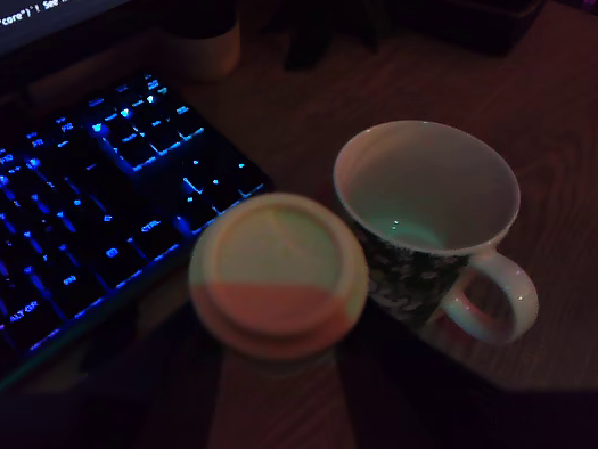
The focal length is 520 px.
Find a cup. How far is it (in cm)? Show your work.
Location: (429, 197)
Endpoints: (415, 121), (448, 315)
Span in pixels = √((448 - 415)² + (315 - 121)²) = 197 px
True span ≈ 9.6 cm
Depth = focal length × true span / span in pixels = 520 × 9.6 / 197 = 25.3 cm
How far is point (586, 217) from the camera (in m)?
0.338
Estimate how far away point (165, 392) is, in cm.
8.5
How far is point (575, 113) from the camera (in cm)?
41.0
